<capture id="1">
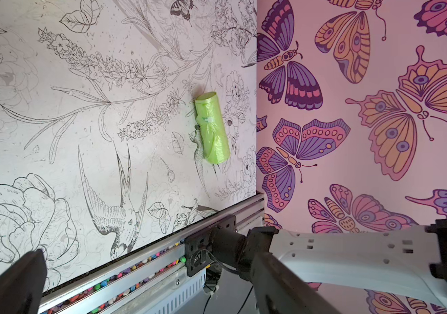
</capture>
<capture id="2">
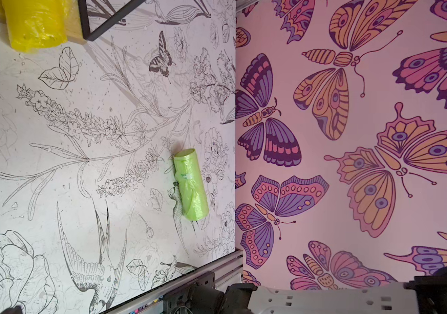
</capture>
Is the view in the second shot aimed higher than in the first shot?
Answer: yes
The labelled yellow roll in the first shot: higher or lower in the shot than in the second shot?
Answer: higher
